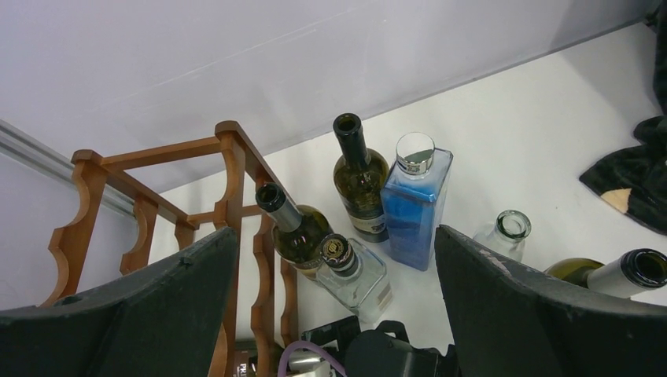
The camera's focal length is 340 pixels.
To center the gripper on the wine bottle at x=362, y=168, go left or right? right
To center the gripper on the rack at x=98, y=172, go left or right? left
To center the gripper on the dark bottle at x=302, y=228, go left or right? left
what depth is the wine bottle at x=362, y=168 at
(Unit: millimetres) A rough figure will do. 411 mm
